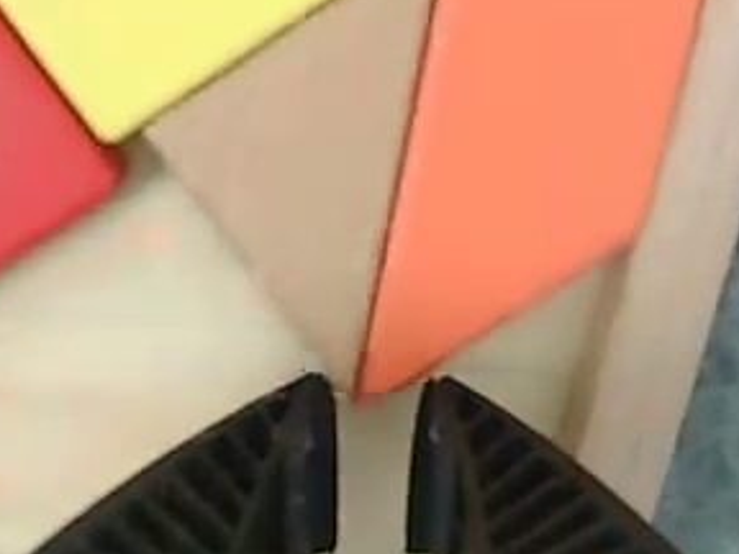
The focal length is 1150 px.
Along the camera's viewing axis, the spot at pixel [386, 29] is 10.9 cm out.
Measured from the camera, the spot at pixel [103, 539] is 9.9 cm away.
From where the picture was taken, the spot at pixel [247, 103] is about 11.1 cm away.
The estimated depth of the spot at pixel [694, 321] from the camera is 12.3 cm.
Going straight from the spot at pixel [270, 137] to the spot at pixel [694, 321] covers 4.9 cm.
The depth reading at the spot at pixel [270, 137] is 11.2 cm.
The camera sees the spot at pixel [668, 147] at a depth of 11.6 cm.
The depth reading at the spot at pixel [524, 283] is 11.9 cm.
